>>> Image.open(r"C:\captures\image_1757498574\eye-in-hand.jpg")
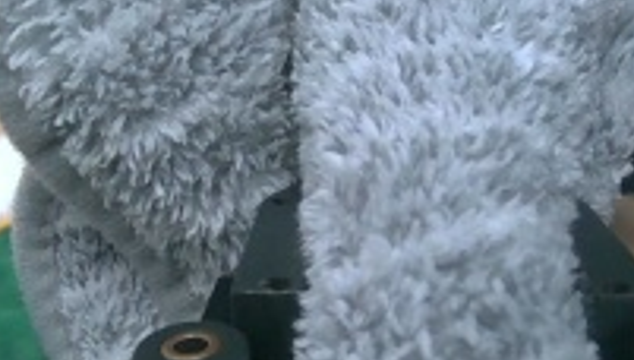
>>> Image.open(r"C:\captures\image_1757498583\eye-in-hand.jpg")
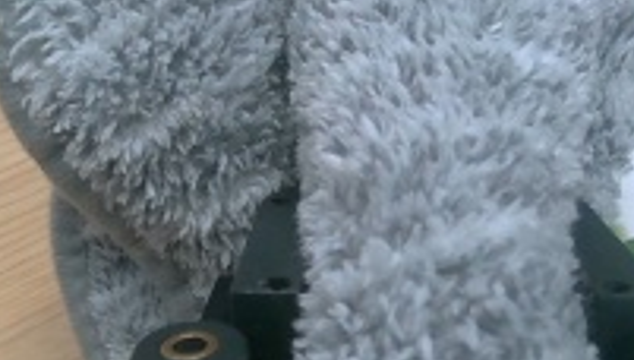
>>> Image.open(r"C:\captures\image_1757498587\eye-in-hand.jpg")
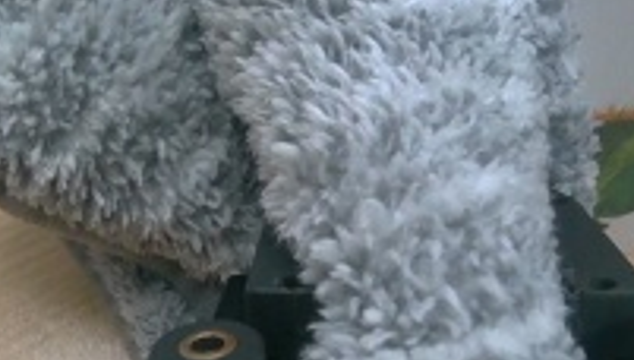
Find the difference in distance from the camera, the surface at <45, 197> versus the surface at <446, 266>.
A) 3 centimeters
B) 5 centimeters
A)
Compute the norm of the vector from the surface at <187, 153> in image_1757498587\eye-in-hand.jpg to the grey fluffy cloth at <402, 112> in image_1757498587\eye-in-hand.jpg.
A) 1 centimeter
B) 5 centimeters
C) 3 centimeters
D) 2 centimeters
C)
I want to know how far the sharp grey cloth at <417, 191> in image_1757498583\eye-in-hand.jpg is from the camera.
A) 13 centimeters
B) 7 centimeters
B)
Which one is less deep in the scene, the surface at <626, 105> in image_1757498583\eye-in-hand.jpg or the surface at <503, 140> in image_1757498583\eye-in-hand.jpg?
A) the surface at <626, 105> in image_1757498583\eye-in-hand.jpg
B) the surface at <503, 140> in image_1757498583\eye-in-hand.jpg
B)
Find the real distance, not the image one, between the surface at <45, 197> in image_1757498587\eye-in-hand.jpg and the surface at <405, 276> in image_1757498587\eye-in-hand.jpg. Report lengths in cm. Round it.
5 centimeters
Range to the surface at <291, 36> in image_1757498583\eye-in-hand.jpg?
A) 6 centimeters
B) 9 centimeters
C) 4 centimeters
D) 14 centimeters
B)
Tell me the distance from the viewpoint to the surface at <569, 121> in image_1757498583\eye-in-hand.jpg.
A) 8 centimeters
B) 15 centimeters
A)
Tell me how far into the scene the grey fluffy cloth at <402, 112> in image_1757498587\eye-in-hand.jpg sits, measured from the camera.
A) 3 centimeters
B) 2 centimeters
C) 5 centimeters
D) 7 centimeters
D)
